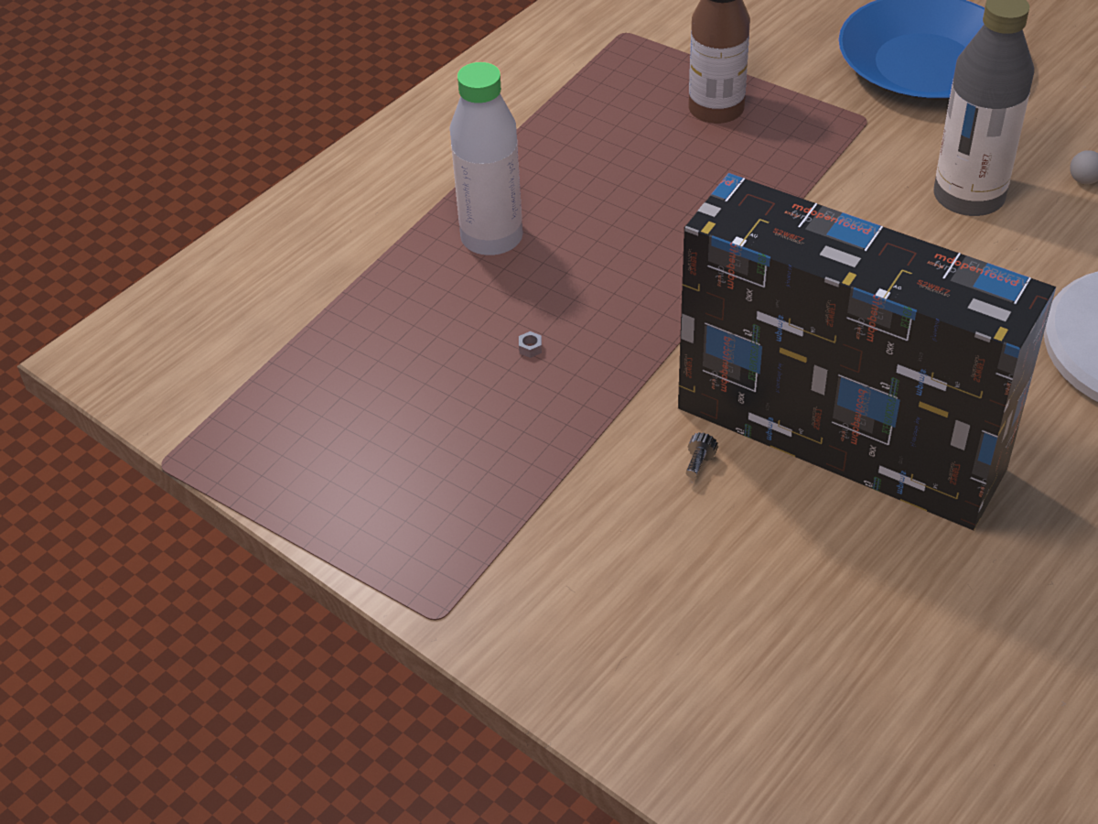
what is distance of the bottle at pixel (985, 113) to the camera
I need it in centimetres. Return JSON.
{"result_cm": 117.0}
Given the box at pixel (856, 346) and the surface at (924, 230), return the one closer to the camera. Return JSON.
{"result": "box at pixel (856, 346)"}
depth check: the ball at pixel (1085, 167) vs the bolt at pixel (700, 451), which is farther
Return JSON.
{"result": "ball"}
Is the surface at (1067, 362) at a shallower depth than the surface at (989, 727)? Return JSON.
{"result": false}
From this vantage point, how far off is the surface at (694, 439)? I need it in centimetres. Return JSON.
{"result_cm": 107.5}
